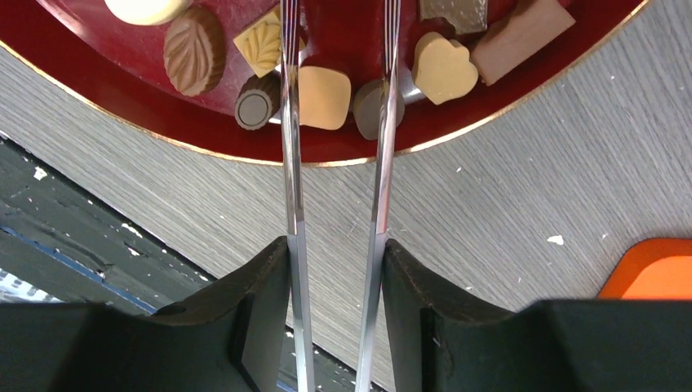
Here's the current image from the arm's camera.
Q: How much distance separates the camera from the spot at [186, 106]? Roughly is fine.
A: approximately 0.17m
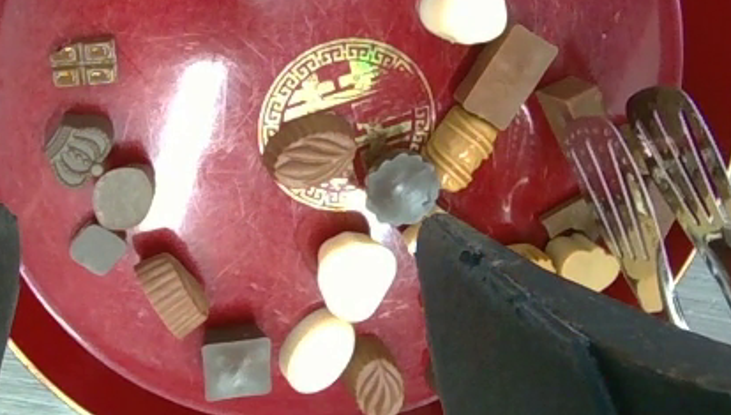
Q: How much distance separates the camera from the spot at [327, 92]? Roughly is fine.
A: approximately 0.29m
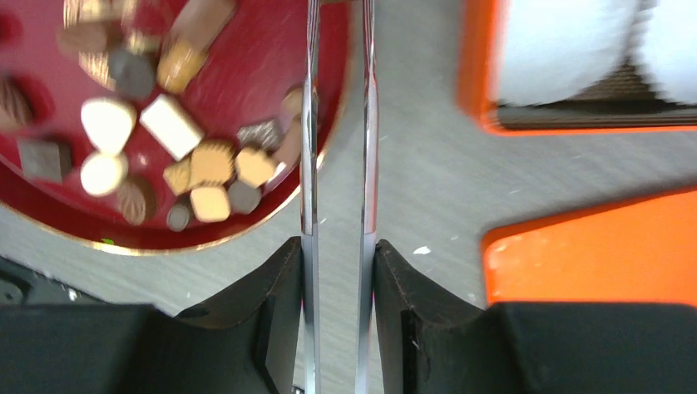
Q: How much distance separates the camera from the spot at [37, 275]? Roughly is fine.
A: approximately 0.31m
